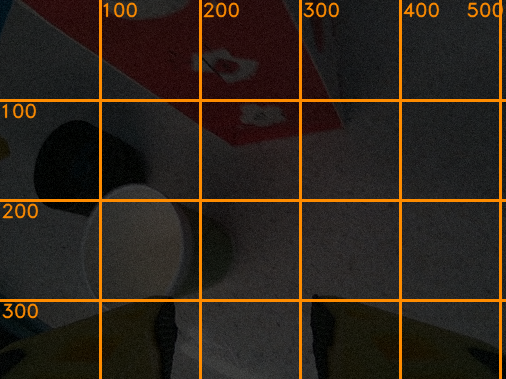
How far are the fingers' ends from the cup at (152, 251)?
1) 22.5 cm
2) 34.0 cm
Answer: 1) 22.5 cm
